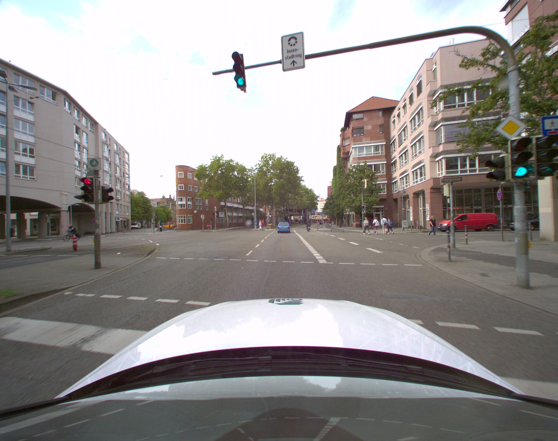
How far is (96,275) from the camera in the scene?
6.00m

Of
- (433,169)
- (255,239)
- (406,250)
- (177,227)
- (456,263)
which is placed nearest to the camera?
(456,263)

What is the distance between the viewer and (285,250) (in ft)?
33.9

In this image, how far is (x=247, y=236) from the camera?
20549 mm

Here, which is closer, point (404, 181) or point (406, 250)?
point (406, 250)

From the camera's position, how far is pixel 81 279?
563 centimetres

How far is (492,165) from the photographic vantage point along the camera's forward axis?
4745mm

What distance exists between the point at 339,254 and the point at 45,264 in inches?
444

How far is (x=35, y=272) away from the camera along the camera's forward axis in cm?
641

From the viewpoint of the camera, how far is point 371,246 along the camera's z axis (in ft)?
37.6

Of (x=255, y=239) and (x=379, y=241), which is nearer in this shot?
(x=379, y=241)

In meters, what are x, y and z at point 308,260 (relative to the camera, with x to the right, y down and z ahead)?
(0.93, 1.51, 7.69)

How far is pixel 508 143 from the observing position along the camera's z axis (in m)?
4.41

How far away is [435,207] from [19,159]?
163 feet

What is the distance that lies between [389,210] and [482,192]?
13134mm

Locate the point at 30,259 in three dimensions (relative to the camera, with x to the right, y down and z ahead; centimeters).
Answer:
(-1101, 174, 910)

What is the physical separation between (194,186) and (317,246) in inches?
2239

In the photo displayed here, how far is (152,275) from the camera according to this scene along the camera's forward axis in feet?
19.6

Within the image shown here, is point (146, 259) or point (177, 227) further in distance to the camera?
point (177, 227)

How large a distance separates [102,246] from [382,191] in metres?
38.6

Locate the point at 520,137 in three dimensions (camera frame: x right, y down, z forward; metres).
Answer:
(5.15, -1.75, 4.54)

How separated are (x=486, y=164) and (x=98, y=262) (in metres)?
12.5

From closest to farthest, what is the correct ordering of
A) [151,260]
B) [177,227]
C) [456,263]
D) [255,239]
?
[456,263]
[151,260]
[255,239]
[177,227]
